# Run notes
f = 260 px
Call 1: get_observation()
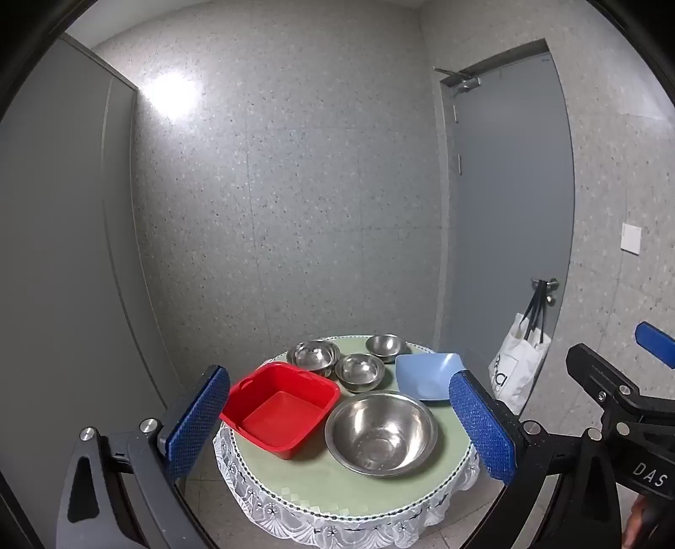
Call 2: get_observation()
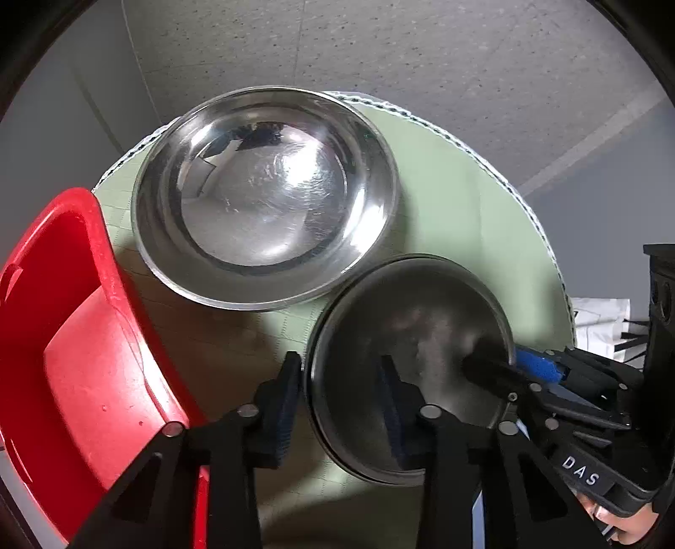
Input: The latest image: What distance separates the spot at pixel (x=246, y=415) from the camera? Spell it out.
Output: seven centimetres
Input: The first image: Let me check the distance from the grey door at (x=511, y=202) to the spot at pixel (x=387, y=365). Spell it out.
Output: one hundred five centimetres
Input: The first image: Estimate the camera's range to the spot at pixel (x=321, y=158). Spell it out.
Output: one hundred fifty-nine centimetres
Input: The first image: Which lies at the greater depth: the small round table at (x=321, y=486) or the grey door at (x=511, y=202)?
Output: the grey door
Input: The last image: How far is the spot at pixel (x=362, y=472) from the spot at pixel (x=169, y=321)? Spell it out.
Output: sixteen centimetres
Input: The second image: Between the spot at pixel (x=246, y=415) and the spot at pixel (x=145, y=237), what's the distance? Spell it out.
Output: eleven centimetres
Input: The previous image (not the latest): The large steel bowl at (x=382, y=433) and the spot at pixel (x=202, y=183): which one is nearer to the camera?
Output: the large steel bowl at (x=382, y=433)
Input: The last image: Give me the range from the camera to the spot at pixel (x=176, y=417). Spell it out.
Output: eight centimetres
